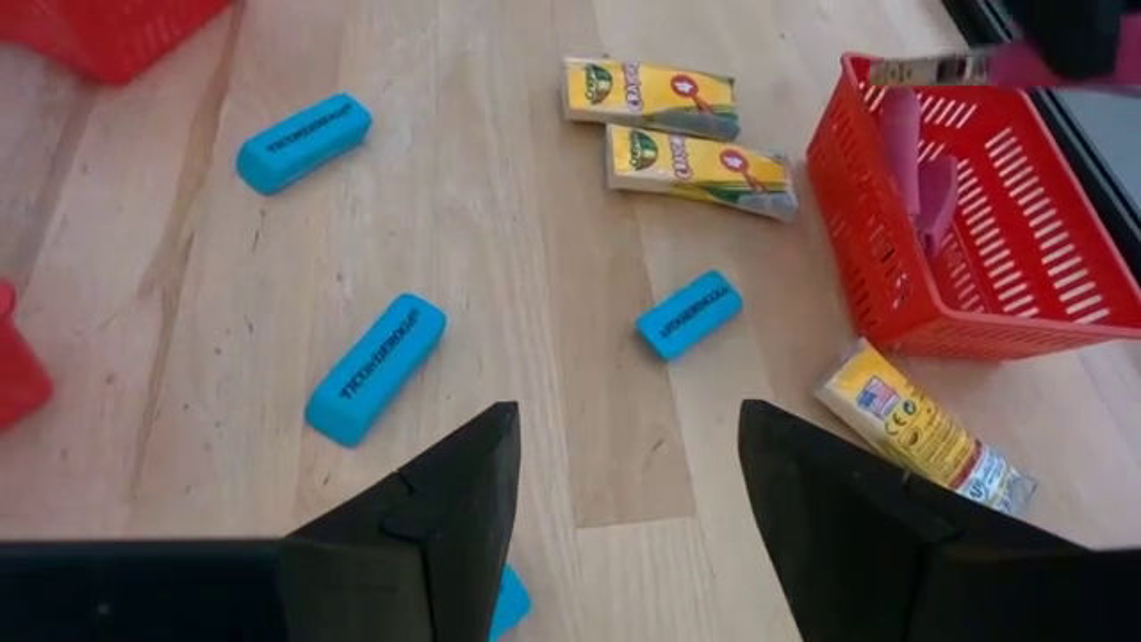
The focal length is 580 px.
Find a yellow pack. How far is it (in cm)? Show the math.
Position in the image: (667, 163)
Edges: (609, 154), (791, 188)
Apparent span = √((791 - 609)² + (188 - 154)²) = 185 px
Physical span ≈ 9.4 cm
Distance = focal length × physical span / apparent span = 580 × 9.4 / 185 = 29.5 cm
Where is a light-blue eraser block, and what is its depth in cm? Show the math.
Position in the image: (359, 389)
Edges: (322, 434), (426, 303)
Apparent span = √((426 - 322)² + (434 - 303)²) = 167 px
Physical span ≈ 6.0 cm
Distance = focal length × physical span / apparent span = 580 × 6.0 / 167 = 20.8 cm
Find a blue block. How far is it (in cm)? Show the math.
Position in the image: (703, 304)
Edges: (675, 294), (705, 336)
Apparent span = √((705 - 675)² + (336 - 294)²) = 52 px
Physical span ≈ 2.2 cm
Distance = focal length × physical span / apparent span = 580 × 2.2 / 52 = 24.5 cm
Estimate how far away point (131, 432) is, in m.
0.187
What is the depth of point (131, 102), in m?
0.247
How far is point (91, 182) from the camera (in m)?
0.225
